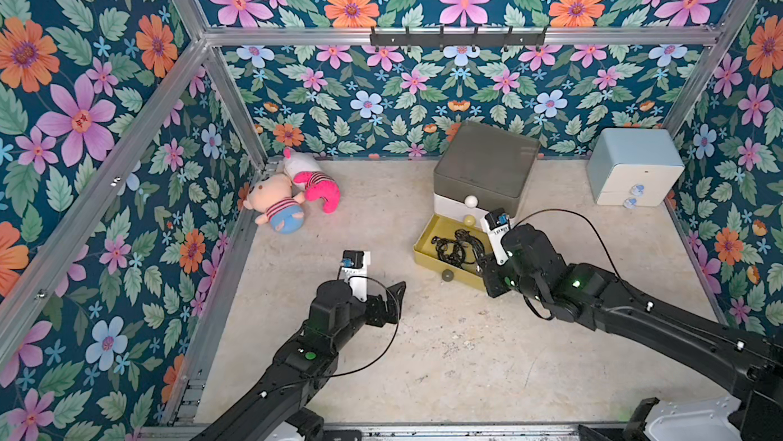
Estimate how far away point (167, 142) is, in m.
0.87
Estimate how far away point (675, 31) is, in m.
0.95
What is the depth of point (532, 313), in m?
0.69
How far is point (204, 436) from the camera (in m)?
0.47
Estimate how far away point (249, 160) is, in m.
1.23
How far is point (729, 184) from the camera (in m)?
0.96
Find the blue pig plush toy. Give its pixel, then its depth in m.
(271, 193), 1.053 m
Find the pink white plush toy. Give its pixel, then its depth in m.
(306, 172), 1.058 m
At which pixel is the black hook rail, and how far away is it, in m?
(475, 40), 0.939 m
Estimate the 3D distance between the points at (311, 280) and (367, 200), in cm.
26.4
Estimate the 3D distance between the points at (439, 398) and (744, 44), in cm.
100.7
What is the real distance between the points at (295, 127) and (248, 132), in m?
0.13
